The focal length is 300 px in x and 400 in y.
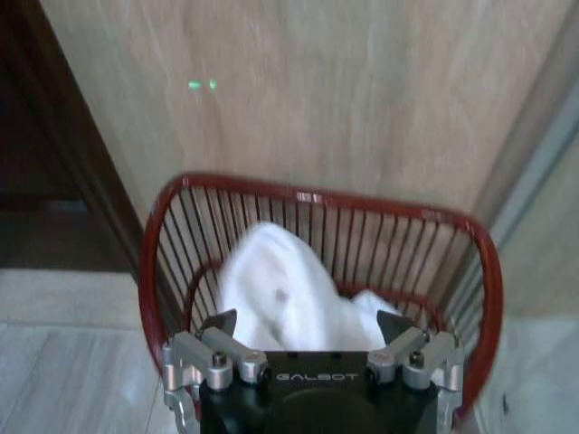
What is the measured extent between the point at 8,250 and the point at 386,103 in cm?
78.4

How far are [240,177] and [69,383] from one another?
20.83 inches

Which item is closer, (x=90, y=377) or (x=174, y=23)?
(x=174, y=23)

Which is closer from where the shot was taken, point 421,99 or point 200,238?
point 421,99

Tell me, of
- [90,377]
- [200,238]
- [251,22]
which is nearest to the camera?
[251,22]

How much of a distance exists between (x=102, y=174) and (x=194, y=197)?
0.118 m

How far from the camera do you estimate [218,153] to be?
32.9cm

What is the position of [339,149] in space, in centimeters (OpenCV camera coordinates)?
(5.3, -6.0, 32.6)

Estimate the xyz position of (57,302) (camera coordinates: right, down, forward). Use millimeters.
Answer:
(-526, 137, 651)

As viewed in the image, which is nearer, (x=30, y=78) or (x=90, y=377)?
(x=30, y=78)

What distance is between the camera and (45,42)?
10.72 inches

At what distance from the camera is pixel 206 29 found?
0.255m

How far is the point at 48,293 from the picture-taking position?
65.8cm

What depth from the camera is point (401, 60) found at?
0.267 m

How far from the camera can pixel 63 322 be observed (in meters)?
0.634

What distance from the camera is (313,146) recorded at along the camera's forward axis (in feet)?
1.056

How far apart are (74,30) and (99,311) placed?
0.523m

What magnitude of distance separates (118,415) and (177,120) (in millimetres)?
479

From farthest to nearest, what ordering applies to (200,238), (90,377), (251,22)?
(90,377) > (200,238) > (251,22)

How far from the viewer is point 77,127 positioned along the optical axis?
319 millimetres

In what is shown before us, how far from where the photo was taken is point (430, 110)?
0.296 metres

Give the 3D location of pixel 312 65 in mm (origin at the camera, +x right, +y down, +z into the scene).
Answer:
(19, -109, 272)

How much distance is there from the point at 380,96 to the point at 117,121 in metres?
0.278
